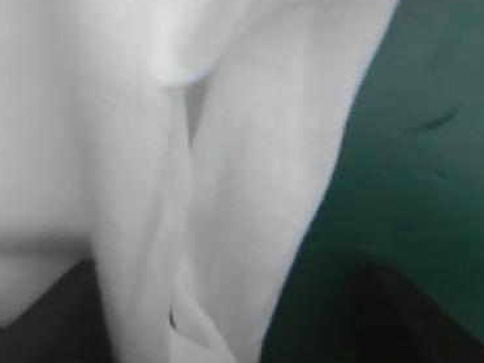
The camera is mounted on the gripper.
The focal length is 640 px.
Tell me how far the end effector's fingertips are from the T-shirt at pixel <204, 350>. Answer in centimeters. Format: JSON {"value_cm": 1.6}
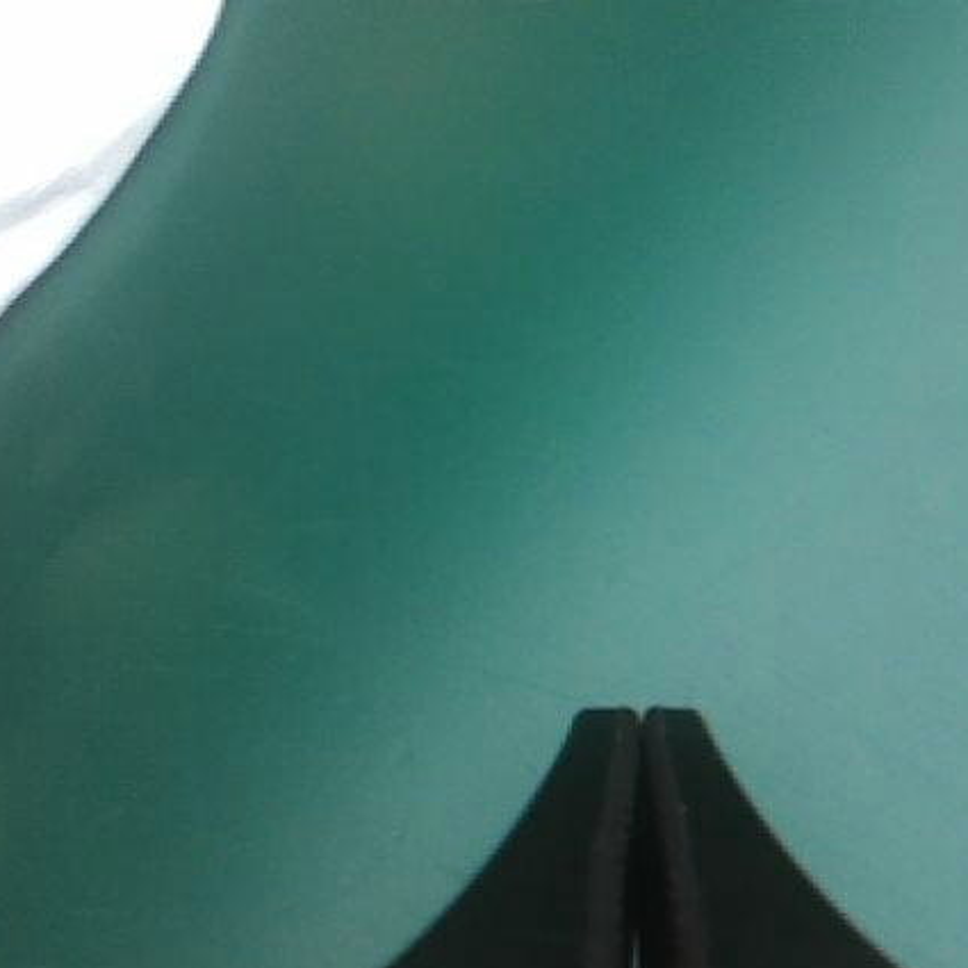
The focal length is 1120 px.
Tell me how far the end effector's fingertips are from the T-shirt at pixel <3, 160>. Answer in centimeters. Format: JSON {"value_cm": 32.1}
